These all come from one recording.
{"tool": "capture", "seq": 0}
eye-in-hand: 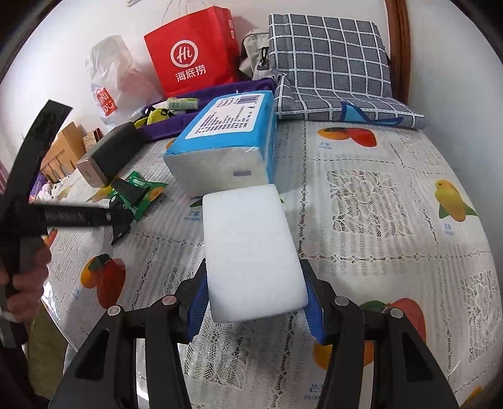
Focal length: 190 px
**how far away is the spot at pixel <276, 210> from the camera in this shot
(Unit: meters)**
0.114 m

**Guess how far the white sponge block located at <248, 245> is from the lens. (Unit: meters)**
0.102 m

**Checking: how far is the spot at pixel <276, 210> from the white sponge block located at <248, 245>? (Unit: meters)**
0.028 m

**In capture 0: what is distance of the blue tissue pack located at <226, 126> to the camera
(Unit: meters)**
0.159 m

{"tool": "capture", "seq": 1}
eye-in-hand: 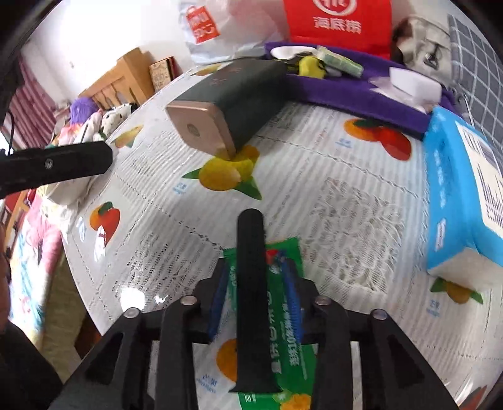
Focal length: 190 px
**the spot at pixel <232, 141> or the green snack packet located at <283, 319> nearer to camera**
the green snack packet located at <283, 319>

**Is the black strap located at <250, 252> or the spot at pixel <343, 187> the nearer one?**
the black strap located at <250, 252>

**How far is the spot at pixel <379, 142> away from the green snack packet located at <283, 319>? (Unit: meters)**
0.190 m

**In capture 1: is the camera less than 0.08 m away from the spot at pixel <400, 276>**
no

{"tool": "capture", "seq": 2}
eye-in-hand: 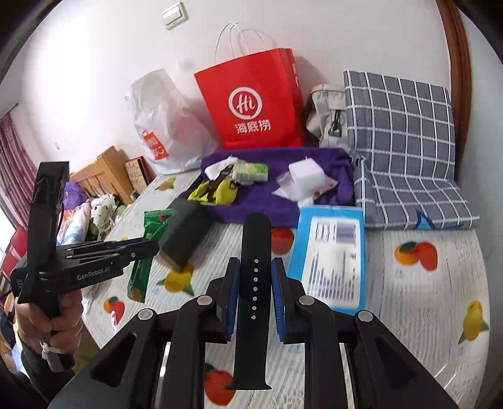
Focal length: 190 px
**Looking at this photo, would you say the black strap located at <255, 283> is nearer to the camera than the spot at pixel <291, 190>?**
yes

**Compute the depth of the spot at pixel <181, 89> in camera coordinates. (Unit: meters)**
0.524 m

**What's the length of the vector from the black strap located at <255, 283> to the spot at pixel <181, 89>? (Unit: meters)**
0.672 m

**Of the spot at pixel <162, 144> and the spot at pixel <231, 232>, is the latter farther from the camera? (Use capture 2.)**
no

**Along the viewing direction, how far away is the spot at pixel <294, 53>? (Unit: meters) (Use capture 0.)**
0.289 m

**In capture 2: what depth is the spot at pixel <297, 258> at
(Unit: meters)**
0.212 m

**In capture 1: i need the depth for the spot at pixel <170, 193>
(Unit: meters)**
0.181 m

